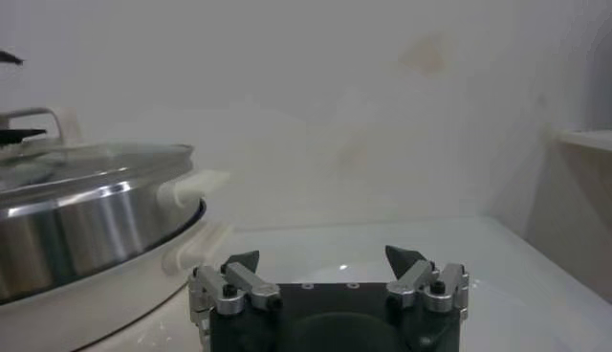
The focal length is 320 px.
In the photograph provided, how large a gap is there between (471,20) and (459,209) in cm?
35.3

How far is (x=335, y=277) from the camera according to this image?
1.454 feet

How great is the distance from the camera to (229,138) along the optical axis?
2.108ft

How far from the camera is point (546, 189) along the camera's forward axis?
2.043 feet

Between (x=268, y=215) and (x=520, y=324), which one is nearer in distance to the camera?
(x=520, y=324)

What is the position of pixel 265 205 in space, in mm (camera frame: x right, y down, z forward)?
(-92, 49, 675)

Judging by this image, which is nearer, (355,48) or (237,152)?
(355,48)

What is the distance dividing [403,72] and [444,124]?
0.128 meters

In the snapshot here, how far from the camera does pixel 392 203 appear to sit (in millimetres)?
652

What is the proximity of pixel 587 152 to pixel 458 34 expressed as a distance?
13.36 inches

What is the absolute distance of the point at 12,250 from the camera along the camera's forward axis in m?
0.218

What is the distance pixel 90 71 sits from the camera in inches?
24.93

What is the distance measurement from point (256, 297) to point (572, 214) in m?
0.746

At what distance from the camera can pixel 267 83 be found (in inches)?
23.87

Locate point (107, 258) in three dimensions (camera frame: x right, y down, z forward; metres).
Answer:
(-0.162, 0.062, 0.252)

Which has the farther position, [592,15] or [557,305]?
[592,15]

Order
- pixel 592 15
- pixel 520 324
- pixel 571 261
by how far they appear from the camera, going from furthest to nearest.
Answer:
pixel 571 261 > pixel 592 15 > pixel 520 324

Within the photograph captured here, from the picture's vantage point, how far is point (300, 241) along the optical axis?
0.605 meters

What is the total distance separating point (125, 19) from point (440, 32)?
0.587 metres

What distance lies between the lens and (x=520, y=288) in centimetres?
40.8

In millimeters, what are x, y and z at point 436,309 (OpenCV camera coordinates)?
(56, 55, 136)

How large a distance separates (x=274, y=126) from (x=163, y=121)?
0.235m

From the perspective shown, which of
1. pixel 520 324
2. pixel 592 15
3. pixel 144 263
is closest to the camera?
pixel 144 263
